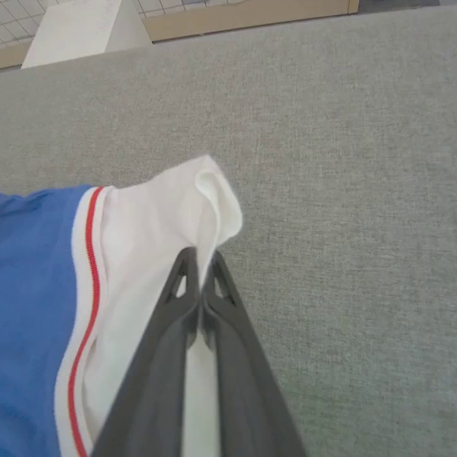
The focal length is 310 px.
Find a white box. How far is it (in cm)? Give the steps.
Location: (79, 28)
Opposite edges: (34, 37), (139, 17)
Span in the image = √((139 - 34)² + (37 - 17)²) = 107 px
True span ≈ 25.2 cm
Distance from the camera = focal length × true span / span in the image = 310 × 25.2 / 107 = 73.0 cm
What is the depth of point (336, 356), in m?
0.132
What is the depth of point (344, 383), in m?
0.127
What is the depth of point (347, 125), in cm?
17.3
